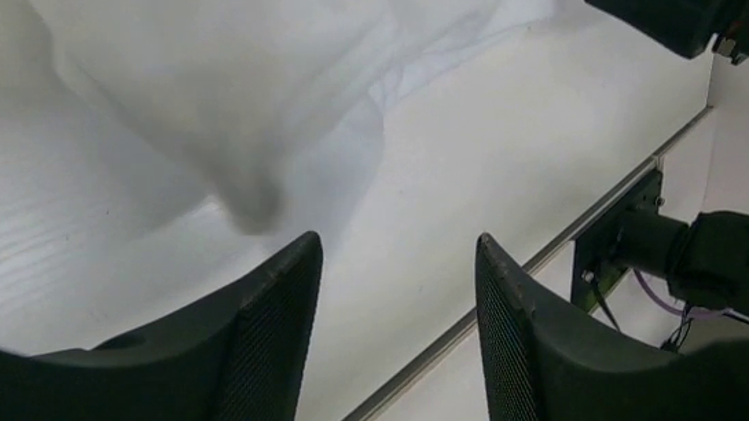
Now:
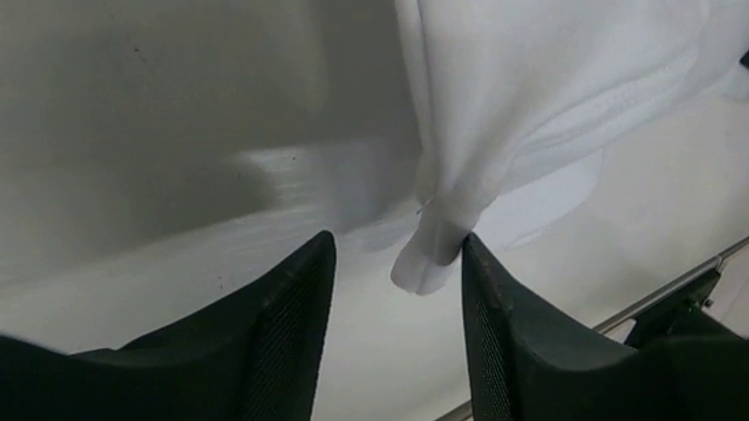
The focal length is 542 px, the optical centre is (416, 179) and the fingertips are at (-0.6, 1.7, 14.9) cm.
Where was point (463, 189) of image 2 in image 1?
[227, 190]
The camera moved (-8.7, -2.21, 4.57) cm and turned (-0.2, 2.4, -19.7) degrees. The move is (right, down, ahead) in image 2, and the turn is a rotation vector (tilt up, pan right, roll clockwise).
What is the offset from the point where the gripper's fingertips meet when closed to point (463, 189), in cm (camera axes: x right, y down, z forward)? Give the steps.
Same point in image 1: (227, 190)
Lens distortion: small
Without the rotation = (227, 190) rotated by (0.2, -2.4, 19.7) degrees = (209, 119)
Shift in x = 209 - 463 = -254 px
Pixels from centre = 209 - 416 = -207 px
Depth = (focal length * move right - pixels from centre * move ahead) / shift = (542 * (-8.7) - (-207) * 4.57) / (-254) = (-4715.4 - (-945.99)) / (-254) = -3769.41 / (-254) = 14.8 cm
Right of the camera = (x - centre x) * depth / focal length = (463 - 416) * 14.8 / 542 = 1.3 cm
Down from the camera = (y - centre y) * depth / focal length = (189 - 179) * 14.8 / 542 = 0.3 cm
From the fingertips = (right, down, depth) - fingertips = (1.3, 0.3, 14.8) - (-0.6, 1.7, 14.9) = (1.9, -1.4, -0.1) cm
Between the fingers? maybe
